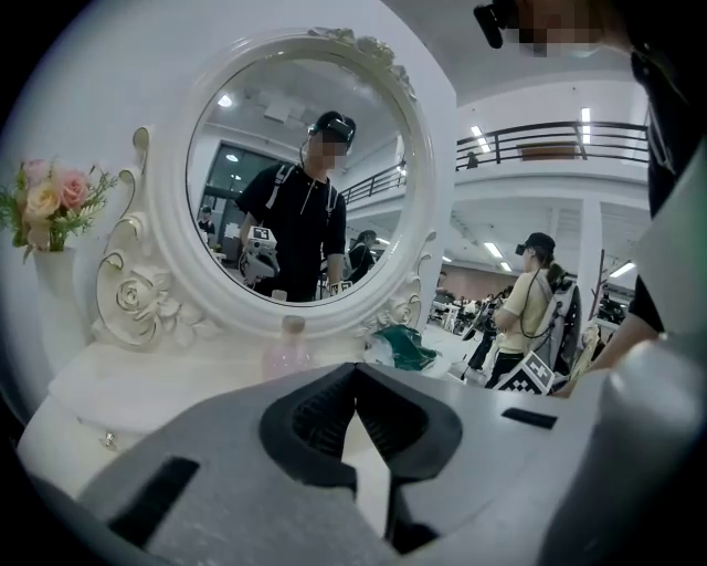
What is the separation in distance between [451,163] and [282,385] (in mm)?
756

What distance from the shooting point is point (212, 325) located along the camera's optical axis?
19.4 cm

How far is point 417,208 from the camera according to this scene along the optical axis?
385 millimetres

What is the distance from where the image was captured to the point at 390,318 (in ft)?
1.26

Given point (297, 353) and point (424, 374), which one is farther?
point (424, 374)

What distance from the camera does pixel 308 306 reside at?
0.29m

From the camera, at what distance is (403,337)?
30.8 cm

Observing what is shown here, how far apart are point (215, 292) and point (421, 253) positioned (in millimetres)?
422

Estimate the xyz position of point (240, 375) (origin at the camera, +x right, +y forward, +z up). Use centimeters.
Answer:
(-17.0, 20.1, -14.3)

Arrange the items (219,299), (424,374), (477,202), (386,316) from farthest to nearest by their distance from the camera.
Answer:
(477,202) → (386,316) → (424,374) → (219,299)

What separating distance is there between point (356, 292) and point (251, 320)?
201 millimetres

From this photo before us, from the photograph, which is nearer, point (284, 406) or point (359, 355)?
point (284, 406)

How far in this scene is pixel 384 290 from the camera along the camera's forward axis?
1.141ft

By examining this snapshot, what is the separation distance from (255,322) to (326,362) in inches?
5.98

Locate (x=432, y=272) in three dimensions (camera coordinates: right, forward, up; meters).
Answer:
(0.254, 0.506, 0.025)

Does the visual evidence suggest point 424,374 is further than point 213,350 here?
Yes

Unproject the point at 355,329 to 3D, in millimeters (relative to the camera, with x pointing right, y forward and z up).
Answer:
(3, 333, -102)

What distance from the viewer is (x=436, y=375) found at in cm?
31.4

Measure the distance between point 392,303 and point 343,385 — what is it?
1.013 feet

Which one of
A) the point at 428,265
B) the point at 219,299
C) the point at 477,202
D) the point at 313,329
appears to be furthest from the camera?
the point at 477,202

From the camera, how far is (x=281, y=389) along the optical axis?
69 millimetres

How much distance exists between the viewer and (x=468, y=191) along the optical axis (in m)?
2.08

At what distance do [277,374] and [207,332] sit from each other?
0.406ft
